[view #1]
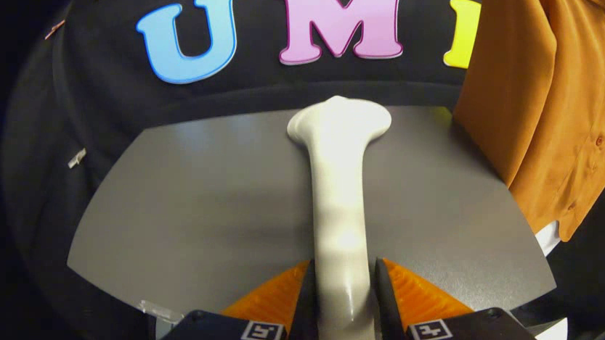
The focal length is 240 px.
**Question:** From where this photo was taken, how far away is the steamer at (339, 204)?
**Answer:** 0.159 m

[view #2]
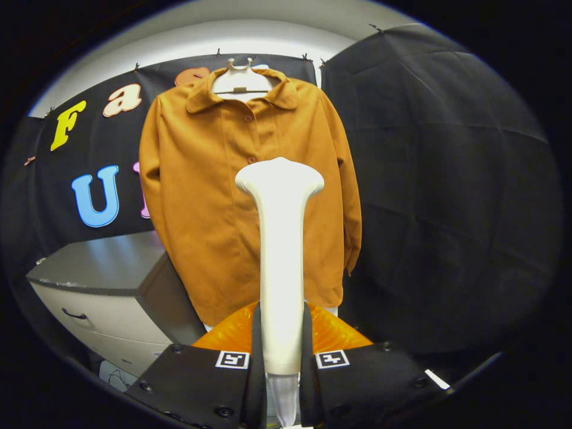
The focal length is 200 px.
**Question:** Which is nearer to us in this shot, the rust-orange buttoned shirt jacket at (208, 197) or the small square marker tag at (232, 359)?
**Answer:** the small square marker tag

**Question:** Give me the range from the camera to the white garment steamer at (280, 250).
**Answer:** 0.127 m

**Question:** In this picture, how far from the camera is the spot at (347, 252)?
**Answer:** 0.545 m

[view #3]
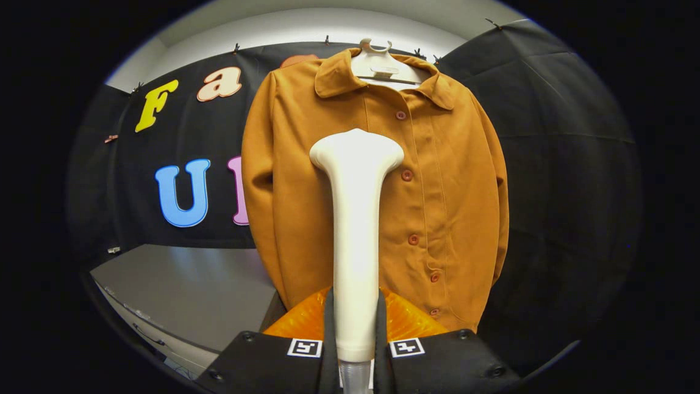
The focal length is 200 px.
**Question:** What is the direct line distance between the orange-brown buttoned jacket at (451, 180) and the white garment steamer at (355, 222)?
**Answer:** 0.221 m

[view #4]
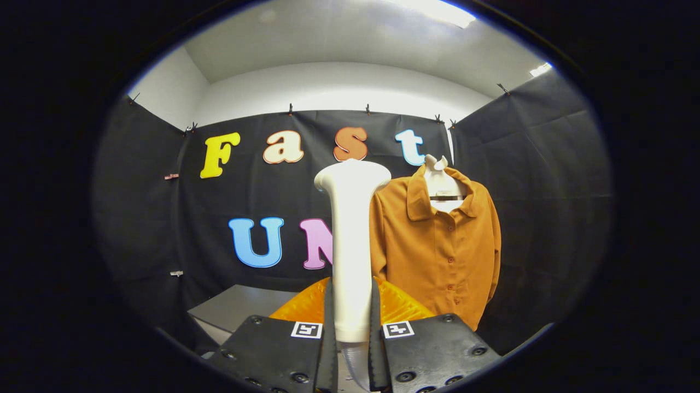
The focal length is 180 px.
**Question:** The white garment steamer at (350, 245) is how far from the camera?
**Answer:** 0.125 m

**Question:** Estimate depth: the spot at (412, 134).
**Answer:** 1.071 m

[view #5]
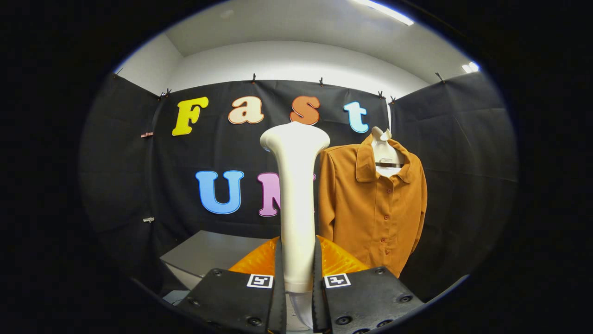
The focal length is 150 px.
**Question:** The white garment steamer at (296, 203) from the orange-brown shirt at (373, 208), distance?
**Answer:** 0.374 m

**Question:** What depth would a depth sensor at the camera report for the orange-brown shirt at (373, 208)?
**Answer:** 0.409 m

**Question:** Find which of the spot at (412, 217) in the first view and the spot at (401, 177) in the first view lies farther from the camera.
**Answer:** the spot at (401, 177) in the first view

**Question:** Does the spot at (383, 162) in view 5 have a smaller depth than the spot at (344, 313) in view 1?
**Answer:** no

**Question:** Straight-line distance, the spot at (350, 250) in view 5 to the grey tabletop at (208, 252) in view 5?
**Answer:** 0.460 m

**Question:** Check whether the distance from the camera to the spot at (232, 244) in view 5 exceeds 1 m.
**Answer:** no

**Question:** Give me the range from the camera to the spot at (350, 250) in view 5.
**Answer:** 0.382 m

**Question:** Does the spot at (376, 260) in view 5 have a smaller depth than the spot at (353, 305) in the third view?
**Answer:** no

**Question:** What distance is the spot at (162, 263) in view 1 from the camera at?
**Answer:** 0.164 m

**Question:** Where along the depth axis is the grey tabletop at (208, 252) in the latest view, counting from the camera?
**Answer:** 0.376 m

